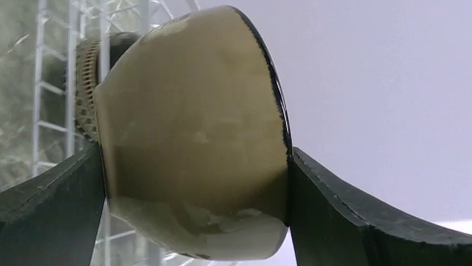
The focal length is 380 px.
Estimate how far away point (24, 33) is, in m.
0.308
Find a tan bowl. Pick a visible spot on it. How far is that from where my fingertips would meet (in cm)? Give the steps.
Where the fingertips would meet: pixel (194, 153), depth ≈ 14.9 cm
Tan bowl: pixel (191, 128), depth ≈ 12.9 cm
Ahead = object depth − fingertip depth = 12.9 − 14.9 = -2.0 cm
Right of the fingertips ≈ 0.0 cm
Down from the fingertips ≈ -1.1 cm
Total distance = √(ahead² + right² + down²) = √((-2.0)² + 0.0² + (-1.1)²) = 2.3 cm
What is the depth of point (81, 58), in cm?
31.0
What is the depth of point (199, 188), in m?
0.130
